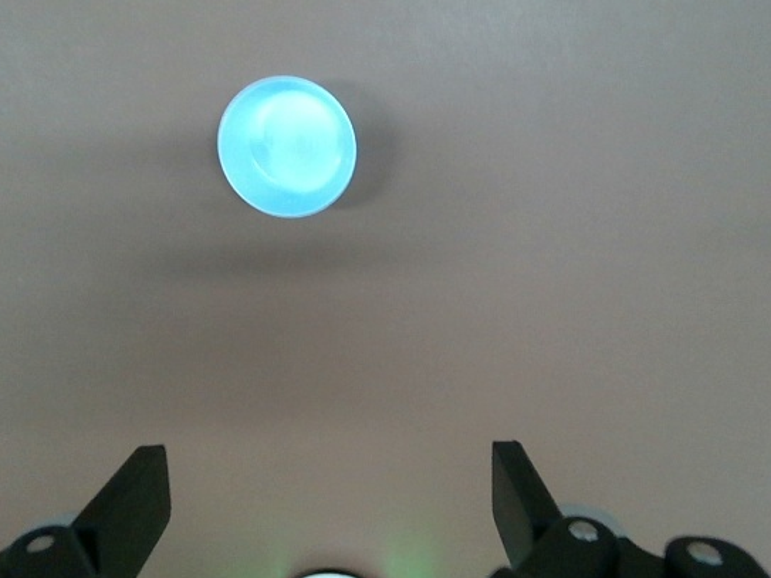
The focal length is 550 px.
- the light blue bowl @ column 286, row 132 est. width (centimeters): 12.1
